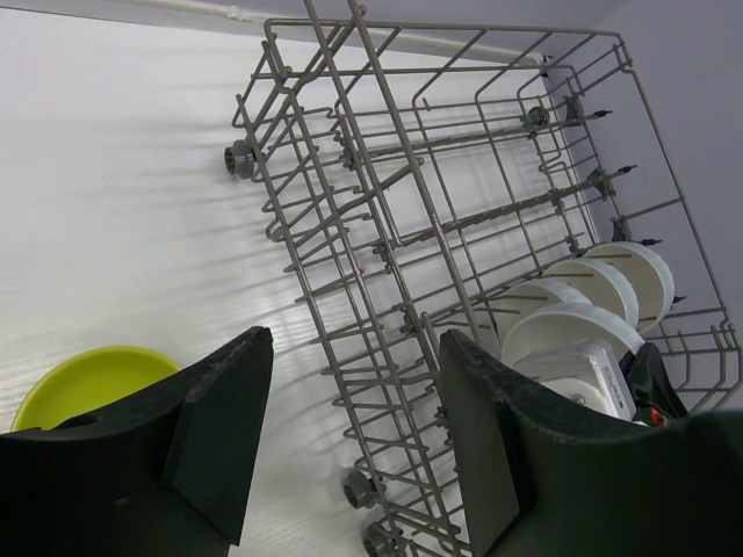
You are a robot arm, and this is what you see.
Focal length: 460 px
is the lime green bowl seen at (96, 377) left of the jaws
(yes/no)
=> Yes
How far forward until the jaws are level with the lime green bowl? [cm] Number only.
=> 6.5
